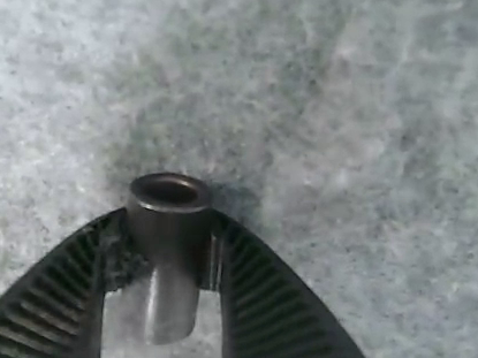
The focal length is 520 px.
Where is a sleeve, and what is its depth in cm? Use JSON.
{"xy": [168, 203], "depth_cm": 10.6}
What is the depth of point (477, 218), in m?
0.12
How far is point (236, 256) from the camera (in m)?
0.11
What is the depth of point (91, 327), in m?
0.09
